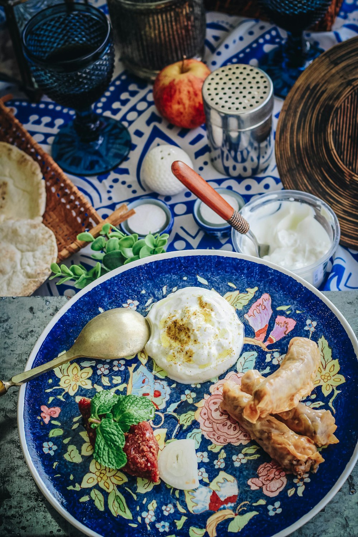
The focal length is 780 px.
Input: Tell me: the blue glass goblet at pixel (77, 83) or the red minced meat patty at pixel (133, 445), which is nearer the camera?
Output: the red minced meat patty
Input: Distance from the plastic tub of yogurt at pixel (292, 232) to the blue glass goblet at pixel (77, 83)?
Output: 9.5 inches
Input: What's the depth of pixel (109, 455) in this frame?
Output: 21.3 inches
